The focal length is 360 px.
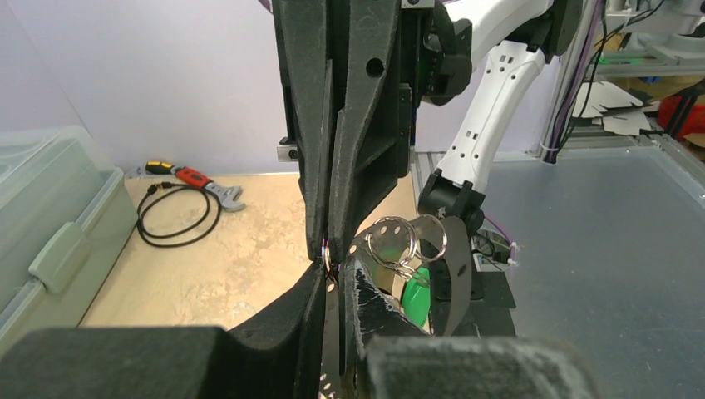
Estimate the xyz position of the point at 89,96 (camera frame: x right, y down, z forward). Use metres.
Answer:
(-0.586, -0.231, 0.770)

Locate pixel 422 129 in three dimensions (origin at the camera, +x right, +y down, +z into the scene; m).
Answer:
(0.144, -0.163, 0.793)

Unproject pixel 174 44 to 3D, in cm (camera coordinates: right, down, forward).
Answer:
(-35.6, -30.6, 68.6)

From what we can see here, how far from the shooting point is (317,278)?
115 mm

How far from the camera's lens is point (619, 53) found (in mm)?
1128

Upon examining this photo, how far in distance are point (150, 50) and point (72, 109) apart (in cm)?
25.6

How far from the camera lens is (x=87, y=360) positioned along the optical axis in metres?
0.032

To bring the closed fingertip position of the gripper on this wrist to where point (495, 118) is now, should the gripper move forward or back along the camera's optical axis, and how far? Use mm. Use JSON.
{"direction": "forward", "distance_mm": 313}

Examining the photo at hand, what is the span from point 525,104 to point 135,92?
32.33 inches

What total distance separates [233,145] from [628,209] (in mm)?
817

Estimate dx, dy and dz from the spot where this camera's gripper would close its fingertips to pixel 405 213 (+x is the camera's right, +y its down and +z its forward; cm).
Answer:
(9.8, -0.4, 53.5)

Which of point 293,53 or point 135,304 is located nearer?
point 293,53

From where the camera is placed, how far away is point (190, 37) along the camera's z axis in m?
0.676

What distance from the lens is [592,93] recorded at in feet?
3.144

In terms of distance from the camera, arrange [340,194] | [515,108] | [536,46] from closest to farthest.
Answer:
[340,194]
[536,46]
[515,108]

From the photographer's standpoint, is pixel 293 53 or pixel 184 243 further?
pixel 184 243

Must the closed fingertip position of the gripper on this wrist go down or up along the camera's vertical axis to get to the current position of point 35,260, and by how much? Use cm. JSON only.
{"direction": "down", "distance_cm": 5.0}

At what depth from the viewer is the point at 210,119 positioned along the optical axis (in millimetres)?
788

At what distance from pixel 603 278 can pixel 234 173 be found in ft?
2.567

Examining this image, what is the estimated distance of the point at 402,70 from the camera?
18.3 cm

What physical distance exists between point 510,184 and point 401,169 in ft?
1.954

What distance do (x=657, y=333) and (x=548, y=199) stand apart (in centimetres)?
28.0

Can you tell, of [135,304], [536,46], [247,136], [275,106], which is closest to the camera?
[536,46]

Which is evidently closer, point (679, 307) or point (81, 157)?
point (679, 307)

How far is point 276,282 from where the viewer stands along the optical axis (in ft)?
1.886

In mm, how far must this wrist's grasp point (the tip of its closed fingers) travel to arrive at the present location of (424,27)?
123

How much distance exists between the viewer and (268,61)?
697 mm
